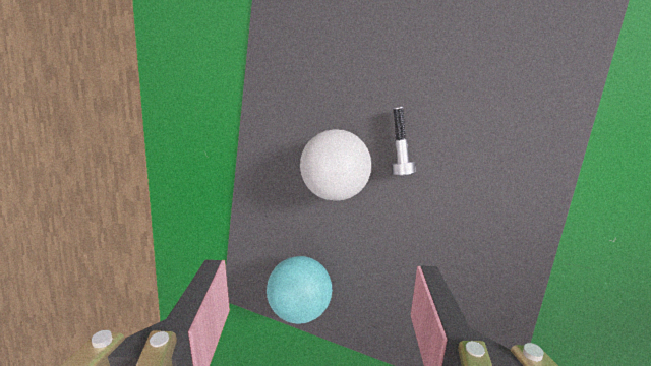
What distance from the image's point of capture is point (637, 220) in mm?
260

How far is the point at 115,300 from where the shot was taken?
1483mm

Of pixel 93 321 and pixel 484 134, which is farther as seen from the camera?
pixel 93 321

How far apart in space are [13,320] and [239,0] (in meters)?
2.132

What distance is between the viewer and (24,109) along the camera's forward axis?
1.528 m

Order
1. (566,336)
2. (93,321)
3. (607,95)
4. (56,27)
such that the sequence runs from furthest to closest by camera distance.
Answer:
(93,321) > (56,27) > (566,336) > (607,95)

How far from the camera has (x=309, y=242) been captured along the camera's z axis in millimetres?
354

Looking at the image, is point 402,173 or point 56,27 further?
point 56,27

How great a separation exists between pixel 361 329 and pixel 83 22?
1510 mm

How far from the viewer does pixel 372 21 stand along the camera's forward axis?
0.305m

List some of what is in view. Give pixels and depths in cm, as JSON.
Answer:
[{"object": "ball", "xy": [336, 165], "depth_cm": 27.5}, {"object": "bolt", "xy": [401, 146], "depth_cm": 29.6}]

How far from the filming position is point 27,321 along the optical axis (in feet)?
5.655

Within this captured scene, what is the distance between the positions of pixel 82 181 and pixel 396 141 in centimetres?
152.6

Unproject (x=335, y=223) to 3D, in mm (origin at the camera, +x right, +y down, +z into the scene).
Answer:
(9, 36, 341)

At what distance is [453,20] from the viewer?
0.928 feet

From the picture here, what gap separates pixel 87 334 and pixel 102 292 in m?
0.233

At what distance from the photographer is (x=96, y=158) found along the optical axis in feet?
4.640

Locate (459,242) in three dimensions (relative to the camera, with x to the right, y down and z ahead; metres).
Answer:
(0.107, 0.048, 0.303)
